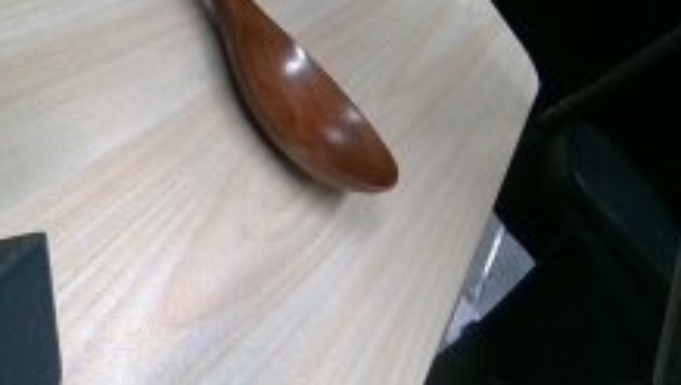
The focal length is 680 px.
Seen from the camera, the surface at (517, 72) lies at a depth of 40 cm.
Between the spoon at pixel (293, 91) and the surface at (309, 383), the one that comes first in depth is the surface at (309, 383).
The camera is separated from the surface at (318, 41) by 25 cm.
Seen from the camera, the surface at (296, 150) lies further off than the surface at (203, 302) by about 4 cm.
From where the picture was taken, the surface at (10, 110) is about 14 cm away.
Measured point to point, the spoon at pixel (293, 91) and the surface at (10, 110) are 8 cm apart.
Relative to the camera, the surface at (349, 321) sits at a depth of 19 cm.
